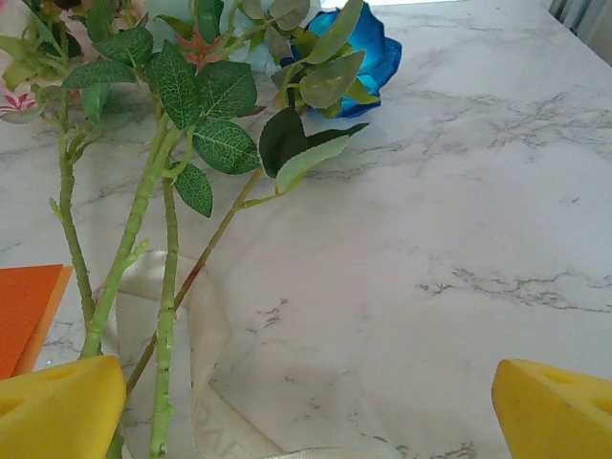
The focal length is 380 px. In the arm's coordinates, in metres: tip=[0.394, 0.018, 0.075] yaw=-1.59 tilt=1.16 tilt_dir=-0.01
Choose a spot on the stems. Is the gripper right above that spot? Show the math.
Stems: pixel (222, 228)
Going straight down, the gripper lands at: (314, 439)
Error right in the picture ≈ -0.048 m
Error up in the picture ≈ 0.100 m
Picture right, in the arm's axes = (cos(yaw), sin(yaw)) = (cos(-1.59), sin(-1.59)) = (-0.019, -1.000)
Picture up, in the arm's axes = (-sin(yaw), cos(yaw)) = (1.000, -0.019)
Move = error right × picture right + error up × picture up = -0.048 × (-0.019, -1.000) + 0.100 × (1.000, -0.019) = (0.101, 0.046) m
Goal = tip + move = (0.394, 0.018) + (0.101, 0.046) = (0.495, 0.064) m
Distance to move = √(0.101² + 0.046²) = 0.111 m
Lined up (within 0.02 m)? 0.111 ≥ 0.02, so no
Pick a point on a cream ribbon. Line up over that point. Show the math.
Cream ribbon: pixel (206, 335)
Going straight down, the gripper lands at: (314, 439)
Error right in the picture ≈ -0.047 m
Error up in the picture ≈ 0.041 m
Picture right, in the arm's axes = (cos(yaw), sin(yaw)) = (cos(-1.59), sin(-1.59)) = (-0.019, -1.000)
Picture up, in the arm's axes = (-sin(yaw), cos(yaw)) = (1.000, -0.019)
Move = error right × picture right + error up × picture up = -0.047 × (-0.019, -1.000) + 0.041 × (1.000, -0.019) = (0.042, 0.046) m
Goal = tip + move = (0.394, 0.018) + (0.042, 0.046) = (0.436, 0.064) m
Distance to move = √(0.042² + 0.046²) = 0.062 m
Lined up before the move (within 0.02 m)? 0.062 ≥ 0.02, so no
